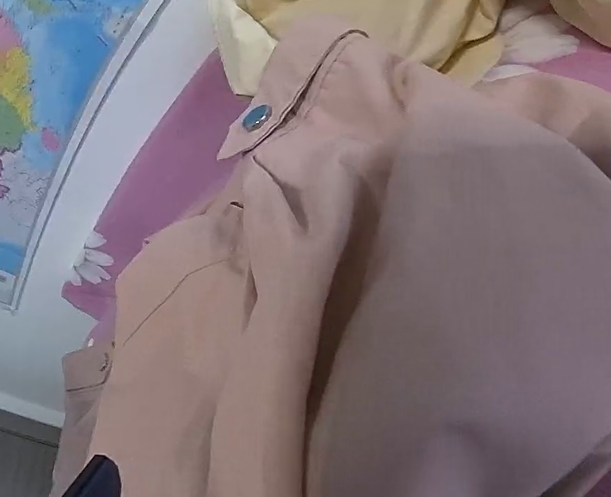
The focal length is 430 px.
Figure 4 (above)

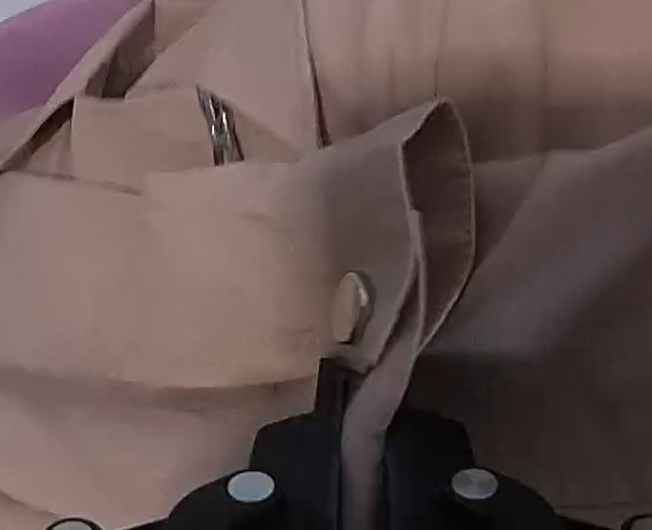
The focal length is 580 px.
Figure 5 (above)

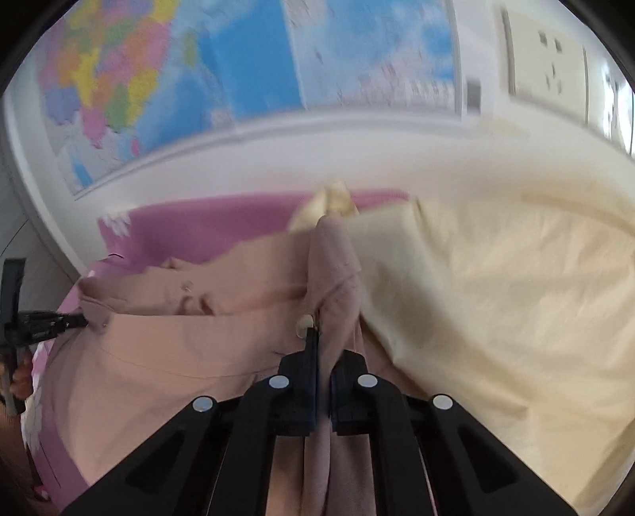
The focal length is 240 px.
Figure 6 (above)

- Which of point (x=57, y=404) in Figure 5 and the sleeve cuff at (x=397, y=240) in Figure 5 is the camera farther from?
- Comparing the sleeve cuff at (x=397, y=240) in Figure 5 and point (x=57, y=404) in Figure 5, the more distant object is point (x=57, y=404) in Figure 5.
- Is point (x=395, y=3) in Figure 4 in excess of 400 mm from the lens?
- no
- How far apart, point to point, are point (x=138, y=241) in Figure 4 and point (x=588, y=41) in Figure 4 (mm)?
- Point (x=588, y=41) in Figure 4 lies at a distance from point (x=138, y=241) in Figure 4 of about 556 mm.
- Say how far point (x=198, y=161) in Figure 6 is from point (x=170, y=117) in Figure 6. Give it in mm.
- The segment joining point (x=198, y=161) in Figure 6 and point (x=170, y=117) in Figure 6 has a length of 72 mm.
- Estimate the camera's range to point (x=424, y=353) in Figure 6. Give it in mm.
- Looking through the camera, point (x=424, y=353) in Figure 6 is about 101 mm away.
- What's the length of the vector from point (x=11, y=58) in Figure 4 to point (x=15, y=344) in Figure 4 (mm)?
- The straight-line distance between point (x=11, y=58) in Figure 4 and point (x=15, y=344) in Figure 4 is 811 mm.
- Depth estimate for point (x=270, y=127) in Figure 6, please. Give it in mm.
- Seen from the camera, point (x=270, y=127) in Figure 6 lies at a depth of 197 mm.
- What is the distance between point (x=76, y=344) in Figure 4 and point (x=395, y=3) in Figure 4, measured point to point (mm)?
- Measured in 3D, the distance from point (x=76, y=344) in Figure 4 to point (x=395, y=3) in Figure 4 is 955 mm.
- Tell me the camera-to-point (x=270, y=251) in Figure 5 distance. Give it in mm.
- The estimated depth of point (x=270, y=251) in Figure 5 from the camera is 139 mm.
